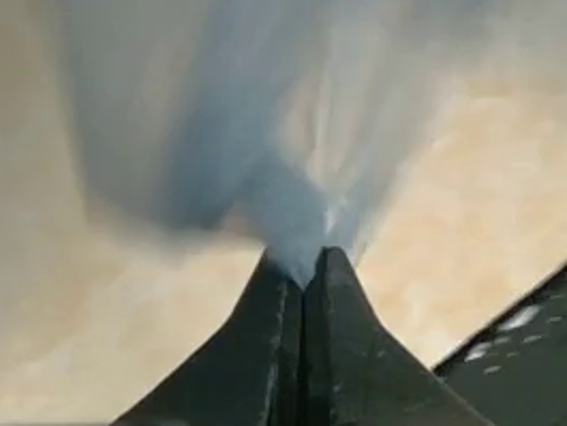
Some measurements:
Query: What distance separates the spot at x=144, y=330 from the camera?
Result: It's roughly 0.252m from the lens.
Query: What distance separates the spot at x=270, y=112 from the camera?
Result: It's roughly 0.260m from the lens.
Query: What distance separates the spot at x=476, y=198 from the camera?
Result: It's roughly 0.292m from the lens.
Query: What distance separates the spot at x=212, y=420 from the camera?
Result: It's roughly 0.082m from the lens.
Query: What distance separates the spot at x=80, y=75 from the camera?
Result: It's roughly 0.237m from the lens.
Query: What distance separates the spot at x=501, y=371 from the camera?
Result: It's roughly 0.301m from the lens.
